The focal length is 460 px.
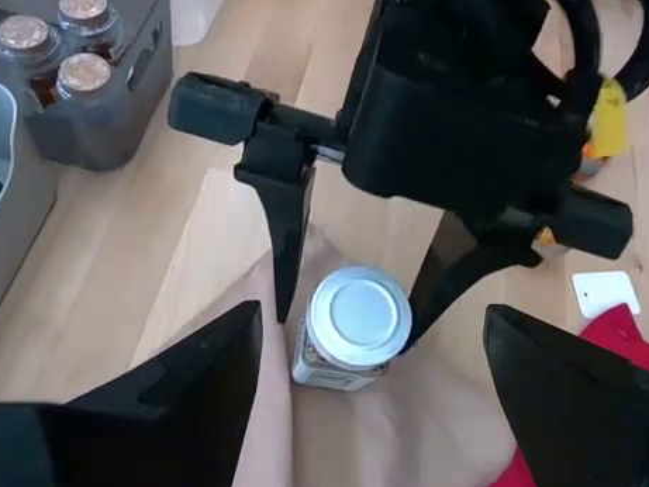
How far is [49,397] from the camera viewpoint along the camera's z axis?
0.854 ft

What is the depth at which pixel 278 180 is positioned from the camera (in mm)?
179

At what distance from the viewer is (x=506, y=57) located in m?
0.14

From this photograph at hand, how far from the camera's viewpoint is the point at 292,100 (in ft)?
1.24

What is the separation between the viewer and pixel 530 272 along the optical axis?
342 mm

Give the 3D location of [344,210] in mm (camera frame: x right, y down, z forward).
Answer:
(14, -25, 341)

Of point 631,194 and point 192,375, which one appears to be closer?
point 192,375

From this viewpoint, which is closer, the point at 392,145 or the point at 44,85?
the point at 392,145

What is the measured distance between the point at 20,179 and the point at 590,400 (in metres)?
0.29

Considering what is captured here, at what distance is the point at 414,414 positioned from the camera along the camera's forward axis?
0.28 meters

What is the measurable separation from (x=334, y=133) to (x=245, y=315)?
0.10 metres

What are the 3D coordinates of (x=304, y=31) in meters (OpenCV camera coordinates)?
(-0.018, -0.192, 0.413)

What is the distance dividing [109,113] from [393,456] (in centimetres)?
27.9

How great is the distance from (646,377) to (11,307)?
0.32m

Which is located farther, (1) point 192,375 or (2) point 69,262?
(2) point 69,262

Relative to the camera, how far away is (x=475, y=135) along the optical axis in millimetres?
118

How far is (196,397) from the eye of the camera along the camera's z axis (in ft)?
0.22
